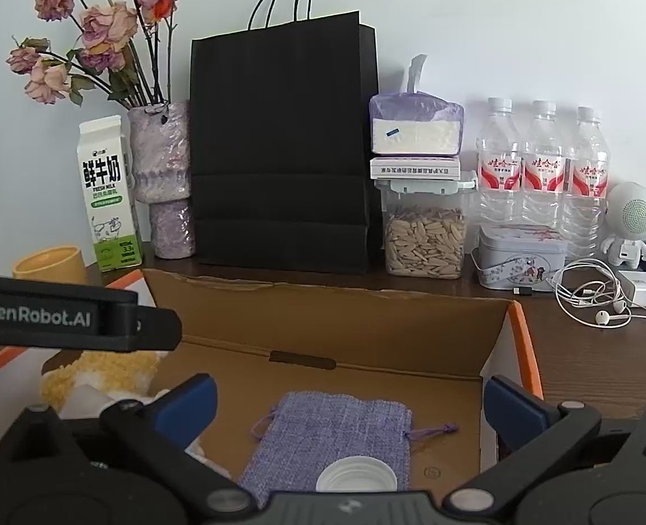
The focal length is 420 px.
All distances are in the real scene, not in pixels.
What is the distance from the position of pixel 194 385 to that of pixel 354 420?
162 mm

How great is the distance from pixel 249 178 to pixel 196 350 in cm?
26.1

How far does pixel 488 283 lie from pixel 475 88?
10.75 inches

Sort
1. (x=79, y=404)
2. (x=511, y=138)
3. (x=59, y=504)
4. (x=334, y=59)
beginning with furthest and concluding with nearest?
(x=511, y=138) > (x=334, y=59) > (x=79, y=404) > (x=59, y=504)

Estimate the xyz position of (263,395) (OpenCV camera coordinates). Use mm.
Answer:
(-46, 100, 301)

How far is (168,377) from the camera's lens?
327 mm

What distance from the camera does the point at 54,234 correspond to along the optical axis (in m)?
0.866

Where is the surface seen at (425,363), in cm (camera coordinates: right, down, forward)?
(7.8, 7.8, 30.6)

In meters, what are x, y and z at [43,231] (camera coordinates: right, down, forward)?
(-0.714, -0.086, 0.880)

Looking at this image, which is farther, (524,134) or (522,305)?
(524,134)

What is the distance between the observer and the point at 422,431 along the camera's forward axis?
24.6 cm

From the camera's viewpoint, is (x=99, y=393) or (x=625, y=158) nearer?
(x=99, y=393)

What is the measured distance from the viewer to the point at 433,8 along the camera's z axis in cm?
49.1

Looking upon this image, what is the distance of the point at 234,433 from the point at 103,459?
0.201m

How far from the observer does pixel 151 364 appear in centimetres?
27.2

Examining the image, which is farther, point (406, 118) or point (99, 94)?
point (99, 94)

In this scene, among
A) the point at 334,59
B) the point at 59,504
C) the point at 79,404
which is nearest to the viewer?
the point at 59,504

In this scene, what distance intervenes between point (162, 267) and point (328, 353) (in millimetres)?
371

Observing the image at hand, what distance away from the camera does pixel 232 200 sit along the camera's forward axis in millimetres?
560

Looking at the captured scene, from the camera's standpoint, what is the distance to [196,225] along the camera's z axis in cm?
58.9

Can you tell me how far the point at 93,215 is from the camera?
563mm

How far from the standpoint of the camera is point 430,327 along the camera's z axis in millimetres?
295

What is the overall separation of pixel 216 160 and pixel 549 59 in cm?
48.6
